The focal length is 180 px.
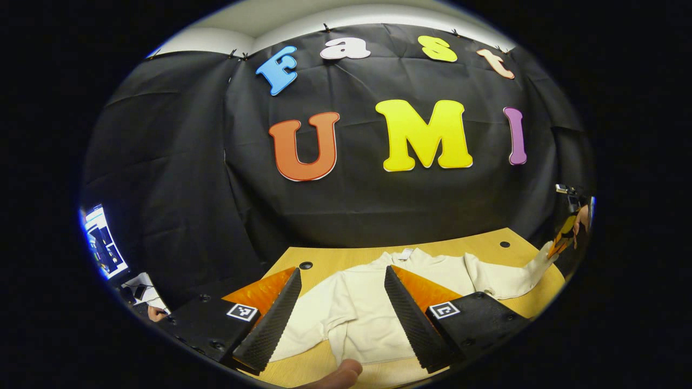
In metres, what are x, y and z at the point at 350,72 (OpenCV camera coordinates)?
(0.026, -0.578, 0.523)

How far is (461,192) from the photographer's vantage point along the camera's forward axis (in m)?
0.538

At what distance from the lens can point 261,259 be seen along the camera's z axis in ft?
2.676

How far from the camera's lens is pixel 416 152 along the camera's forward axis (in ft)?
1.726

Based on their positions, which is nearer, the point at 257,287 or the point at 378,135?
the point at 257,287

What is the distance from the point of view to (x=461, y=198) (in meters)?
0.545

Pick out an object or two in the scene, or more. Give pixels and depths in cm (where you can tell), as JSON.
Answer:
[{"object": "monitor", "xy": [102, 245]}, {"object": "wooden table", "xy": [324, 260], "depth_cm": 61.5}]

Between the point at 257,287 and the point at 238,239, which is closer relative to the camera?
the point at 257,287

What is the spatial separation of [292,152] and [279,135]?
10.5 cm

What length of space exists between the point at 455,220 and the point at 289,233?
0.715 meters

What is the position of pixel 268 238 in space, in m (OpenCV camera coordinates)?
(-0.377, 0.232, 0.788)

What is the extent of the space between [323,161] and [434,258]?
0.559 meters

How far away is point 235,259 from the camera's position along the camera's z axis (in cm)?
73.0

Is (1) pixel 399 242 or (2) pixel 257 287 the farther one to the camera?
(1) pixel 399 242

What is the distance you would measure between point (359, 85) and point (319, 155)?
0.355m

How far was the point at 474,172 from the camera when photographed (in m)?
0.502

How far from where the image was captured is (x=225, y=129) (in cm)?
65.3

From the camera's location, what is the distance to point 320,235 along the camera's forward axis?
702mm
